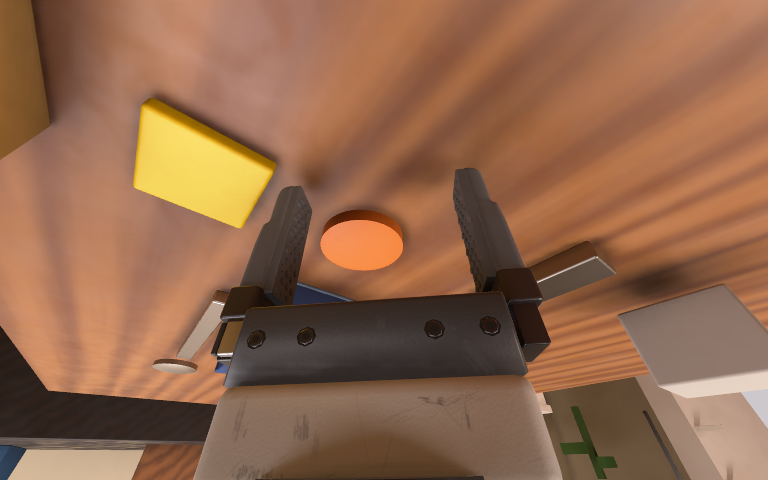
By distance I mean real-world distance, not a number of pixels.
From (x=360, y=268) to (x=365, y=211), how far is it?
46 millimetres

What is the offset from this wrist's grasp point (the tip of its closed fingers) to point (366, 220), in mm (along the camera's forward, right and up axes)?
(19, -7, -12)

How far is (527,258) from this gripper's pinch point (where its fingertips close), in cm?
12.6

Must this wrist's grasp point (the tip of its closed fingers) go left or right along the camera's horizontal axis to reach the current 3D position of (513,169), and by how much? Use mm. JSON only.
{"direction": "right", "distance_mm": 65}

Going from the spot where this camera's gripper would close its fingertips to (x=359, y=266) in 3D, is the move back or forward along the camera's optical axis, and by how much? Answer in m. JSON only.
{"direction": "forward", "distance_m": 0.050}

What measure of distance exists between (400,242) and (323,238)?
4.5cm

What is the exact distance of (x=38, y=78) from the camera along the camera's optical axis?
96mm

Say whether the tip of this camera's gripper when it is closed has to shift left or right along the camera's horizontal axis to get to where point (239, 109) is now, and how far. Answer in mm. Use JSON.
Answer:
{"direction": "left", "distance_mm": 55}

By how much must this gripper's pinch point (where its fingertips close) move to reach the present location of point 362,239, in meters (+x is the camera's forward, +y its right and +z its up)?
(0.029, -0.010, -0.023)

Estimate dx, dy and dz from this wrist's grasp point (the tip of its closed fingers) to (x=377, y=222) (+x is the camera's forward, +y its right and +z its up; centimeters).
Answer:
(2.1, -0.1, -1.3)

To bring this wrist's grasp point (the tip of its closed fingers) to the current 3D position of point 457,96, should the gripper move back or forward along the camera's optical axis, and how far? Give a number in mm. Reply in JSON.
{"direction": "back", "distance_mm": 22}

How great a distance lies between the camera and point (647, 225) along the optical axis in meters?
0.166

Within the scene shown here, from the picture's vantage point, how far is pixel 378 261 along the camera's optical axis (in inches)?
6.87

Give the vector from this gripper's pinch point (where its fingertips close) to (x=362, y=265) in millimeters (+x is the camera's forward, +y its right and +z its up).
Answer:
(49, -12, -40)

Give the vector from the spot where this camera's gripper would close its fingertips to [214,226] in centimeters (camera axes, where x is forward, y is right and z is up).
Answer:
(3.3, -9.8, -1.5)

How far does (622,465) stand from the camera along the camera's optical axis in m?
2.526

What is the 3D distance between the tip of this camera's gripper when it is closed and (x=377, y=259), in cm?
5.7

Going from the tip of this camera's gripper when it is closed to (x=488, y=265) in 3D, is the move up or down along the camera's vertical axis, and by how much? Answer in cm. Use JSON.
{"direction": "down", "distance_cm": 3.1}

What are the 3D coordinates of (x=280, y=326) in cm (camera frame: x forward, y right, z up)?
(7.0, -2.7, -2.2)
